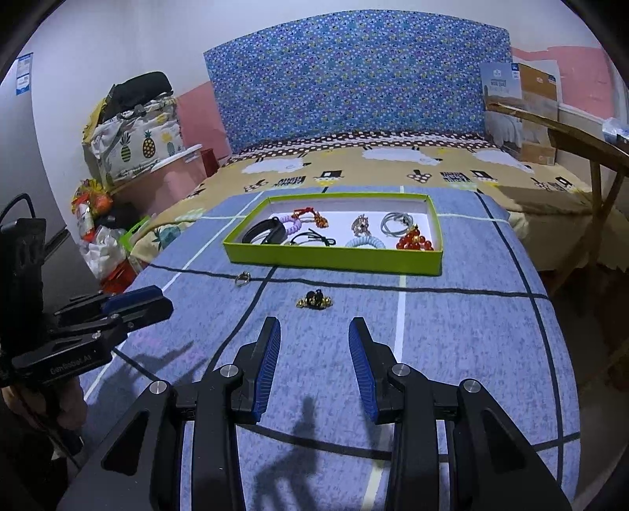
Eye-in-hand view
As far as I can tell, the spot at pixel (344,468) is 0.115m from the camera.
The distance between the lens and the spot at pixel (500,386) is 0.129m.
The scene depth at the spot at pixel (134,112) is 0.699m.
Relative to the camera, the spot at pixel (270,140) sits at a depth of 1.390m.
A straight line from the spot at pixel (270,140) to the spot at pixel (392,182) would be 1.056m long.
Of the spot at pixel (392,182) and the spot at pixel (476,140), the more distant from the viewpoint is the spot at pixel (476,140).
